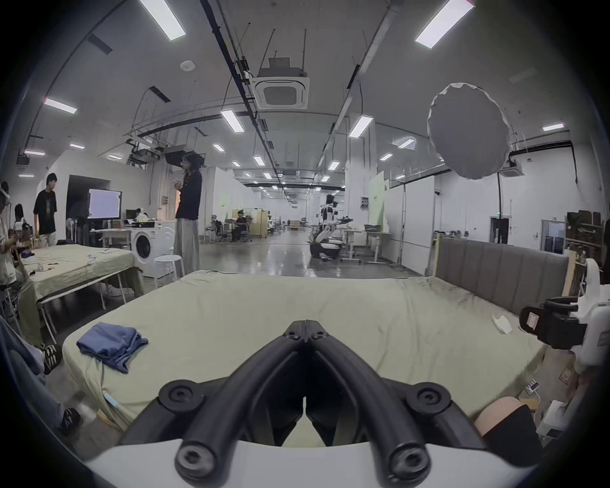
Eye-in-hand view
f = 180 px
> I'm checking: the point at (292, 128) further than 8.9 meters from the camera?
nope
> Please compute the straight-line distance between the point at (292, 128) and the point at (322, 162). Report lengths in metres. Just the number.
2.24
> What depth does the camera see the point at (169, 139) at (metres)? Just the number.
5.25
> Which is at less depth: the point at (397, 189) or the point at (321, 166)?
point at (397, 189)
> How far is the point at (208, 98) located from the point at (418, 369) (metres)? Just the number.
7.39
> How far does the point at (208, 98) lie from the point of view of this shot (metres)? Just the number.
4.15
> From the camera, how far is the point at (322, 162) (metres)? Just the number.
8.28
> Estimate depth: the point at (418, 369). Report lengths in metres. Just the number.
0.36
